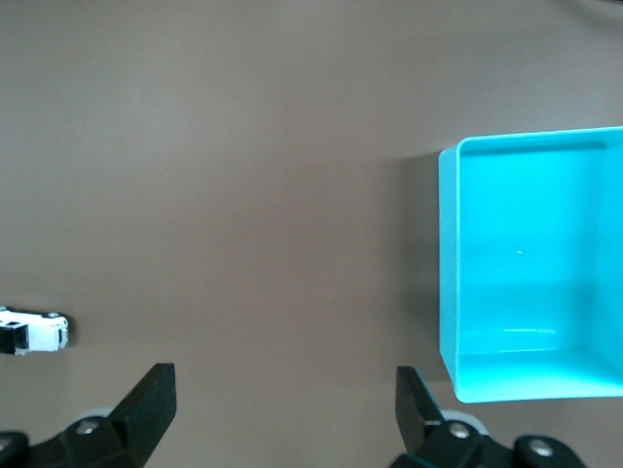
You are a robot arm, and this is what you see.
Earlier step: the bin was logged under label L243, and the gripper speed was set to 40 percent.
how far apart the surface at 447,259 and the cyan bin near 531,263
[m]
0.148
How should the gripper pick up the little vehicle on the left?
Gently, by its sides
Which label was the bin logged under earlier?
The bin was logged under label L243.
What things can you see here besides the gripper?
A toy vehicle and an open bin
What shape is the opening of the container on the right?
A rectangle with rounded corners
